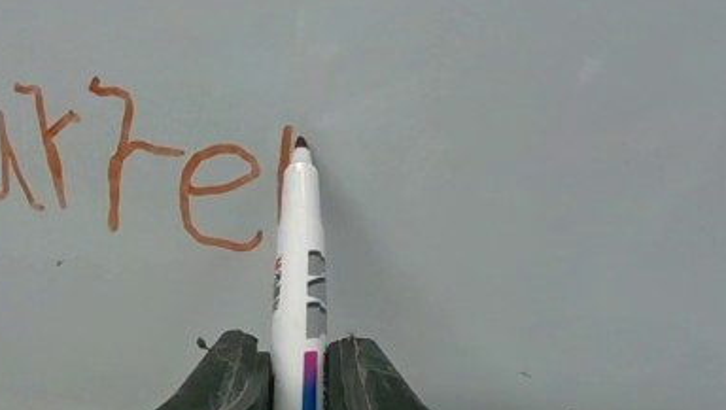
### Can you tell how far pixel x=137, y=407 is from the camera?
Around 25.3 centimetres

### Camera-wise, pixel x=363, y=333 or pixel x=466, y=70, which is closer?
Pixel x=466, y=70

### How far does the camera sit from pixel x=50, y=235?
Around 22.9 centimetres

### Pixel x=496, y=267 is how far from the camera?
Around 21.0 centimetres

### How far is pixel x=25, y=250 from me, looking through this camera?
Around 23.3 centimetres

### Is pixel x=426, y=167 nearer than 9 centimetres to the camera or not? Yes or no?
No

